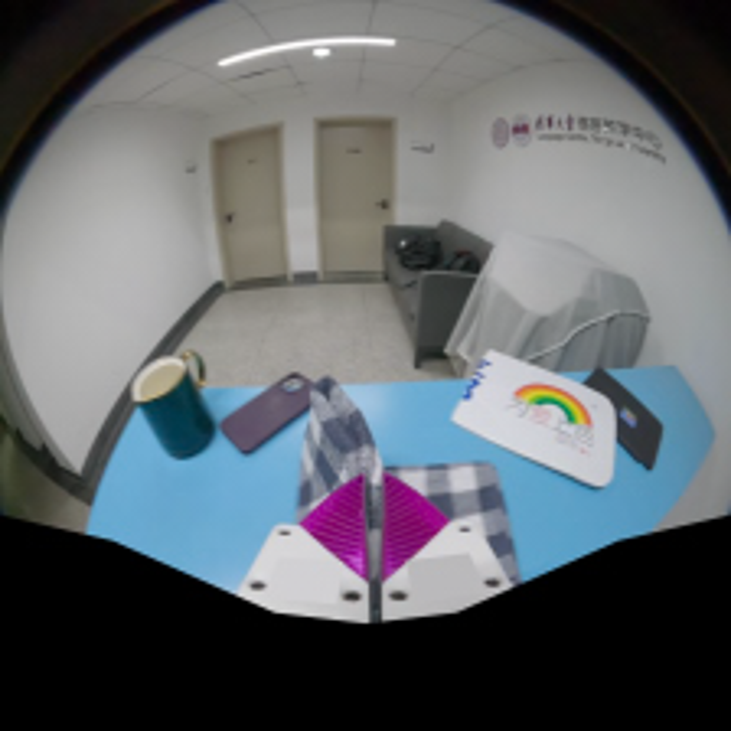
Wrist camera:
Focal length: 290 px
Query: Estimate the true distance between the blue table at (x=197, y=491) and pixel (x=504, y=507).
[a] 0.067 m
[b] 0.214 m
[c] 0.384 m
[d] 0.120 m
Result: [c]
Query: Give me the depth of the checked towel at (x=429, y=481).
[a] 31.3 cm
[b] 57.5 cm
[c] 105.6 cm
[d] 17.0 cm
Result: [a]
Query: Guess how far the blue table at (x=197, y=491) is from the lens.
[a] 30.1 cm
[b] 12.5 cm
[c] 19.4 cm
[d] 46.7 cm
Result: [a]
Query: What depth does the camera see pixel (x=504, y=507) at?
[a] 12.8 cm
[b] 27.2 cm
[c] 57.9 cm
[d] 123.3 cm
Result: [b]
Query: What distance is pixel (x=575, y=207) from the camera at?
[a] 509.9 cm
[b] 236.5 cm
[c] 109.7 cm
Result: [c]
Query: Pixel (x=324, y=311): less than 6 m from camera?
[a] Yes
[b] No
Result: [a]
